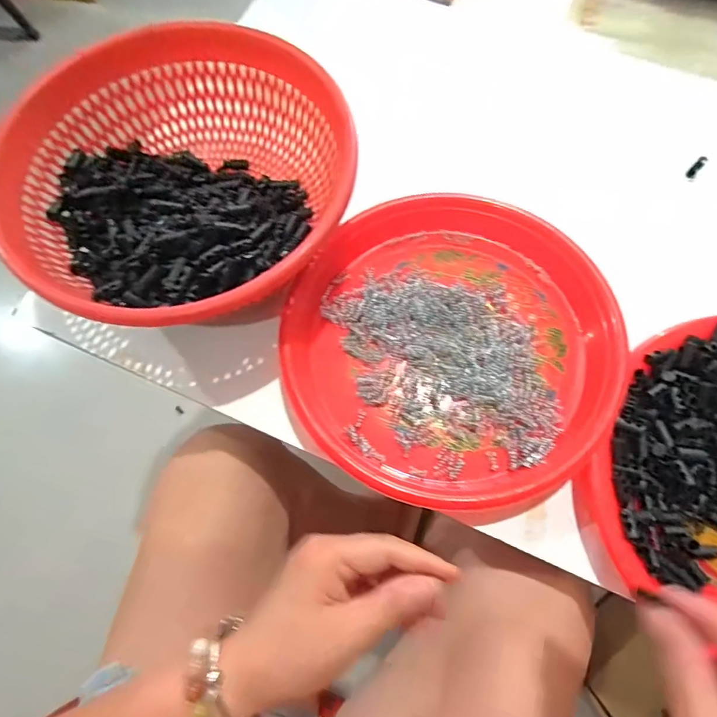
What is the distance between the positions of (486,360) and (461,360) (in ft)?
0.06

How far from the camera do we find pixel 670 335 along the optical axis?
1.111 ft

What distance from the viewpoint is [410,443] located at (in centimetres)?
33.0

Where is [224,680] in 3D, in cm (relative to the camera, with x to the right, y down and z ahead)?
(-6.5, 15.5, 20.6)

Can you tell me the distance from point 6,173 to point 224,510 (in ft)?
1.00

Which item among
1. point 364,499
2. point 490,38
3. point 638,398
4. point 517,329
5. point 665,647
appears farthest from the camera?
point 490,38

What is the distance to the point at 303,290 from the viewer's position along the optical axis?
36.4cm

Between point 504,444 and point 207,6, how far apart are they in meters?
1.89

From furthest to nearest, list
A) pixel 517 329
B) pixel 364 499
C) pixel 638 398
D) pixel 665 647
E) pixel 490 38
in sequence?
pixel 490 38 > pixel 364 499 > pixel 517 329 > pixel 638 398 > pixel 665 647

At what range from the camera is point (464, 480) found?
32.2 cm

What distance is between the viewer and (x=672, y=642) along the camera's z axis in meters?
0.20

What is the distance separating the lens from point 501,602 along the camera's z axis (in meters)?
0.34

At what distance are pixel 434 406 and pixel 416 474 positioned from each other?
2.10 inches

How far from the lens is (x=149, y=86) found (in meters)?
0.40

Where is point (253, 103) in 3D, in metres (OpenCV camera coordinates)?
(-0.092, -0.222, 0.409)

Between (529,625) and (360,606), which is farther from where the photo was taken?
(529,625)

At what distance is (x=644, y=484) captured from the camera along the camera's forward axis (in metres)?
0.30

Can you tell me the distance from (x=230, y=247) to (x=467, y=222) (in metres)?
0.21

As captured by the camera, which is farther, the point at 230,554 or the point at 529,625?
the point at 230,554

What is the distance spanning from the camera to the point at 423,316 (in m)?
0.36

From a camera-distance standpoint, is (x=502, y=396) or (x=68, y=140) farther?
(x=68, y=140)

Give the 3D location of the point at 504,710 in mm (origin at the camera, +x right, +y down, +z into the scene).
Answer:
(105, 254, 306)

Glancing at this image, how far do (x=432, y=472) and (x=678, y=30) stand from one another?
0.60 meters
